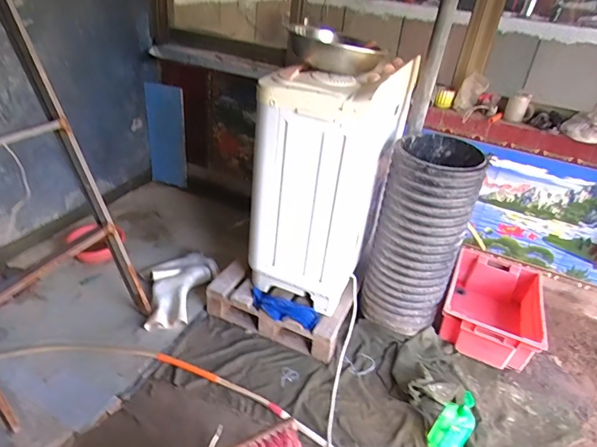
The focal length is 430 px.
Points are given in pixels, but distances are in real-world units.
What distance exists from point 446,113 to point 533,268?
775 mm

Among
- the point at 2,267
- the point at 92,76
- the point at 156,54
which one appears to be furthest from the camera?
the point at 156,54

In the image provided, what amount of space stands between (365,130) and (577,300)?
1239mm

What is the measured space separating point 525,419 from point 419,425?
37.3 centimetres

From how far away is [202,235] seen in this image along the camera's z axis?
221.6cm

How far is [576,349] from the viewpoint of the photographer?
1715mm

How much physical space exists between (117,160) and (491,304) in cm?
206.6

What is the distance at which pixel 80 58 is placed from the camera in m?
1.99

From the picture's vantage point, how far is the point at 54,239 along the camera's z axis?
2125 millimetres

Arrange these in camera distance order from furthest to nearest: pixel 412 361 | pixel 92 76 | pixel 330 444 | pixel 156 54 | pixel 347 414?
pixel 156 54 → pixel 92 76 → pixel 412 361 → pixel 347 414 → pixel 330 444

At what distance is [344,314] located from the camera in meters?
1.70

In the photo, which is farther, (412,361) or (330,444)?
(412,361)

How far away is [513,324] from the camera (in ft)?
6.53

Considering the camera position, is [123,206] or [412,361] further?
[123,206]

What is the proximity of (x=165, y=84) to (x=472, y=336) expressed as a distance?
2006mm

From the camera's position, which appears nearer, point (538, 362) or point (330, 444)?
point (330, 444)

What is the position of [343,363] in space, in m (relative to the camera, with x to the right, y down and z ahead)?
(0.167, 0.526, 1.599)

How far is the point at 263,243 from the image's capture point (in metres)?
1.61

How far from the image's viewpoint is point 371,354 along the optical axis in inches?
65.63

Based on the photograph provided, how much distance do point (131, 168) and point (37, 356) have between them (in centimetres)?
123.6

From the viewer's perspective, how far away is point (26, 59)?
1.32 metres

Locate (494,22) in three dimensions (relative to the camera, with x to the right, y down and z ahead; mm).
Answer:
(937, -965, 2039)

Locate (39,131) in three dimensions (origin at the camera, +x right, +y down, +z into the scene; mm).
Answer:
(-814, -290, 1338)
